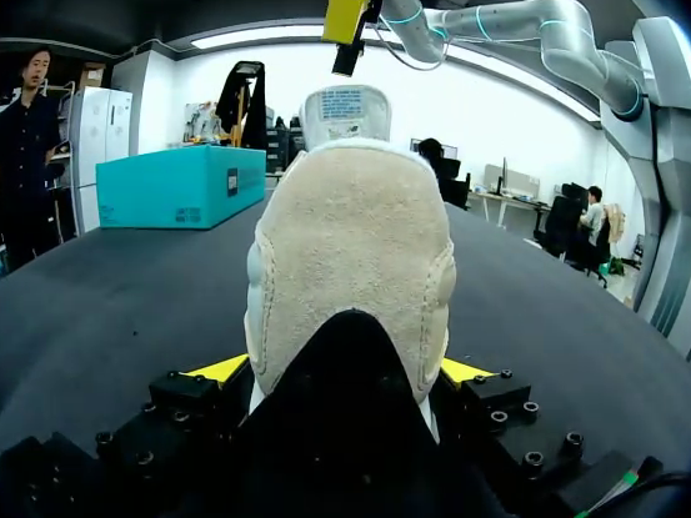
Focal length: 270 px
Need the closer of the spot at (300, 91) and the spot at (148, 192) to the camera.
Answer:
Of the spot at (300, 91) and the spot at (148, 192), the lower depth value goes to the spot at (148, 192).
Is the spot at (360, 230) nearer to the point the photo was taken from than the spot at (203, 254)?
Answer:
yep
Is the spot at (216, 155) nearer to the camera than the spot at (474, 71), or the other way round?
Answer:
Of the spot at (474, 71) and the spot at (216, 155), the shallower in depth is the spot at (216, 155).
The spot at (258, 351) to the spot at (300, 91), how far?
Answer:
Measured point to point, the spot at (258, 351) and the spot at (300, 91) are 332.7 centimeters apart.
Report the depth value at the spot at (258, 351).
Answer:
The scene depth at the spot at (258, 351) is 7.7 centimeters.
